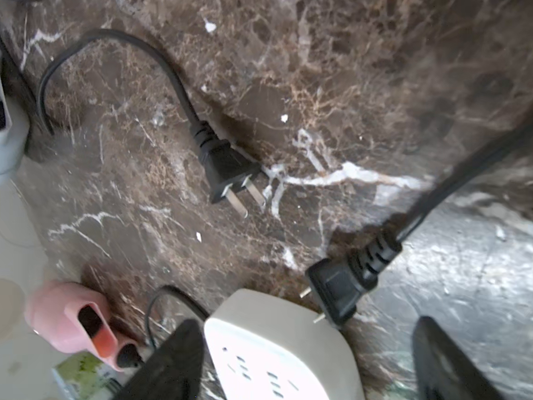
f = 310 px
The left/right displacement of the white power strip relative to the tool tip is 0.5 inches left.
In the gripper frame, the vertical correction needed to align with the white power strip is 2.7 inches down.
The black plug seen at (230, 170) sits 3.2 inches from the gripper's fingertips.
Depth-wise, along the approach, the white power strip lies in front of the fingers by 1.4 inches.
